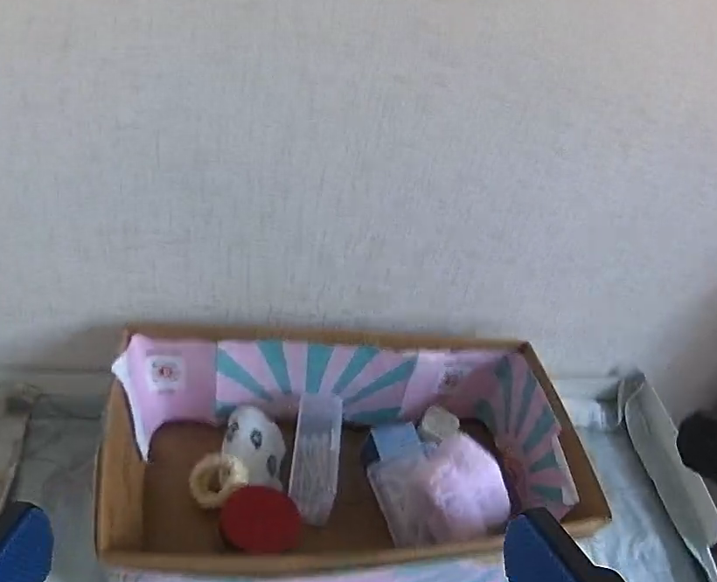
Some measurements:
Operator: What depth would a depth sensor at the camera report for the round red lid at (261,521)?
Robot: The estimated depth of the round red lid at (261,521) from the camera is 12.7in.
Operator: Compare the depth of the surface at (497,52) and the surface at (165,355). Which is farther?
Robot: Between the surface at (497,52) and the surface at (165,355), the greater distance from the camera belongs to the surface at (165,355).
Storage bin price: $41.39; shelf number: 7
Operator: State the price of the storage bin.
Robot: $41.39
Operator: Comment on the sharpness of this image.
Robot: Slightly soft and blurry
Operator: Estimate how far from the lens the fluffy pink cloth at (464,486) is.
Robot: The photo places the fluffy pink cloth at (464,486) at a depth of 13.3in.
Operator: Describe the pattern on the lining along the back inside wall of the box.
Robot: It has teal and pale pink stripes fanning out like sun rays.
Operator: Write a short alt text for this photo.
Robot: An open cardboard box holding an assortment of small items sits against a pale, plain wall.
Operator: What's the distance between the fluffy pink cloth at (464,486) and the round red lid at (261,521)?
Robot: In the real scene, the fluffy pink cloth at (464,486) and the round red lid at (261,521) are separated by 5.4in, point to point.
